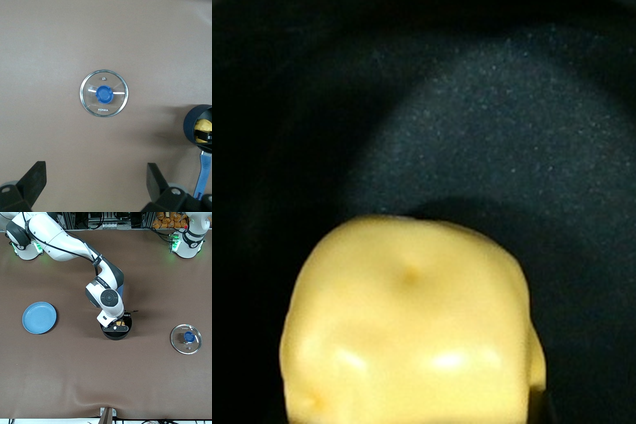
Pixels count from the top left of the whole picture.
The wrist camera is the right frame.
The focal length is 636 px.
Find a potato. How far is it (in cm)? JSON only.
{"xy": [407, 401], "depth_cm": 13.5}
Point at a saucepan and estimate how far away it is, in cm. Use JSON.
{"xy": [617, 125], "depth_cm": 16.9}
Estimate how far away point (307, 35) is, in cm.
14.7
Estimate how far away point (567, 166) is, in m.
0.173
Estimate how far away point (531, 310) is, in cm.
18.4
